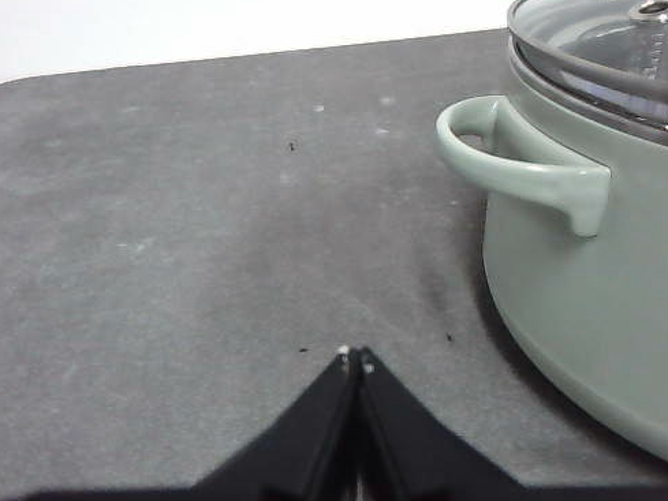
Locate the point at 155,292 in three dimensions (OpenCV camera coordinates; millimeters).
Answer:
(-101, 24, 355)

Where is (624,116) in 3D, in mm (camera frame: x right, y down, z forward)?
(86, -40, 180)

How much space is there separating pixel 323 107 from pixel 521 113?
1.187 feet

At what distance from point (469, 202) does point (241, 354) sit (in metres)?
0.187

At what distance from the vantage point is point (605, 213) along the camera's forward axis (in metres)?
0.192

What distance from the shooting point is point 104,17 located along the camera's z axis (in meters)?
0.690

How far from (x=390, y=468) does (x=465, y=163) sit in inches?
5.38

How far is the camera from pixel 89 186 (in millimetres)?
473

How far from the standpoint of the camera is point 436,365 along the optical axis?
0.289m

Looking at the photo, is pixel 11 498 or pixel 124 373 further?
pixel 124 373

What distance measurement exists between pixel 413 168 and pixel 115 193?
0.218 meters

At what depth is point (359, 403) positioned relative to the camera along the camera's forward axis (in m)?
0.107

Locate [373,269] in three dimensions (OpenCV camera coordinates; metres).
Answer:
(0.023, 0.011, 0.355)

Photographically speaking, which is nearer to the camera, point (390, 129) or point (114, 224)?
point (114, 224)

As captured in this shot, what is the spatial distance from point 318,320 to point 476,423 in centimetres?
9.9

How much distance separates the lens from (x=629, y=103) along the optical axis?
0.178m

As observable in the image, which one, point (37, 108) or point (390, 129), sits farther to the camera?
point (37, 108)

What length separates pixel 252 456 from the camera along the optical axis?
87 millimetres

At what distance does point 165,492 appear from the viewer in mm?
58

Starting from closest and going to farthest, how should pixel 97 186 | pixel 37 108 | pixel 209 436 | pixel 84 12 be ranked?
pixel 209 436, pixel 97 186, pixel 37 108, pixel 84 12

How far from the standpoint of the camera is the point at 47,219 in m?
0.436

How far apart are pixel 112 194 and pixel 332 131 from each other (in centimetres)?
18.1

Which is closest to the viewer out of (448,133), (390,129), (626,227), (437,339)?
(626,227)
